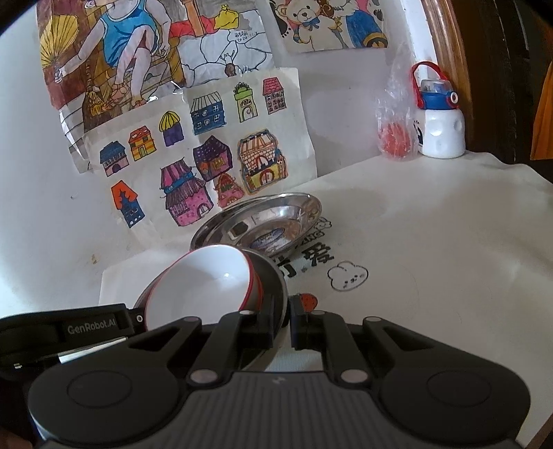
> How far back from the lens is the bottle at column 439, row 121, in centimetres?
37.5 centimeters
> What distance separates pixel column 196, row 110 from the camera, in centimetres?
35.3 centimeters
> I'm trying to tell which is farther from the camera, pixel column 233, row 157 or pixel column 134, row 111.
pixel column 233, row 157
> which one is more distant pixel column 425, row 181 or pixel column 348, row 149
pixel column 348, row 149
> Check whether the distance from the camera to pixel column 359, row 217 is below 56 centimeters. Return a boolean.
true
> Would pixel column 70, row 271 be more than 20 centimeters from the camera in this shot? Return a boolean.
true
